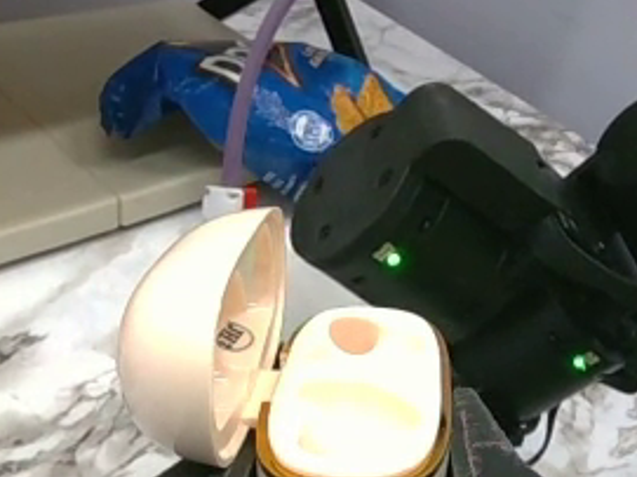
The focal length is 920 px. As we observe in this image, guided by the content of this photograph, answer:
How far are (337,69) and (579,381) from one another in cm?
42.1

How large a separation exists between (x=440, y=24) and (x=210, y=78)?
47.9 centimetres

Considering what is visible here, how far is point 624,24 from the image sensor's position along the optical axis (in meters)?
0.860

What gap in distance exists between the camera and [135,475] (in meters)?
0.467

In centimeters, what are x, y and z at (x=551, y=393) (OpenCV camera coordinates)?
(8.3, 5.5, 31.8)

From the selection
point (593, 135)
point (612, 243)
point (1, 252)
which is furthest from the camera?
point (593, 135)

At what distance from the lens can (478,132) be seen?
28.4 centimetres

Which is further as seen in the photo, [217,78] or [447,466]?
[217,78]

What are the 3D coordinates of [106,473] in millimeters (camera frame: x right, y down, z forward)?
(-105, 118, 465)

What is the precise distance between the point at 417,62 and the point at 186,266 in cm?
85.0

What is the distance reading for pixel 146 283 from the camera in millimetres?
106

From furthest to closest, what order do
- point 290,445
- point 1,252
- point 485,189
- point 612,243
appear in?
point 1,252 > point 612,243 > point 485,189 > point 290,445

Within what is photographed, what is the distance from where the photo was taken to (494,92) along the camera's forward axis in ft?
2.998

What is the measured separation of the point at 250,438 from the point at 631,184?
0.735ft

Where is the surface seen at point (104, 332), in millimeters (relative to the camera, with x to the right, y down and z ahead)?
(-123, 55, 544)

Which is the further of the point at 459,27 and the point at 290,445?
the point at 459,27

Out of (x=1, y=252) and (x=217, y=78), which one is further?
(x=217, y=78)

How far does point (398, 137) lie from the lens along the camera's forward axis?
0.289 meters

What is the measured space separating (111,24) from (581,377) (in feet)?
1.961

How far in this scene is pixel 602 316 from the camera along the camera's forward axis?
307 millimetres

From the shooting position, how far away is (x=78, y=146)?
643 mm

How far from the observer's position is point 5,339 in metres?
0.526

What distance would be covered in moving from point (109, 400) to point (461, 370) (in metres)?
0.248
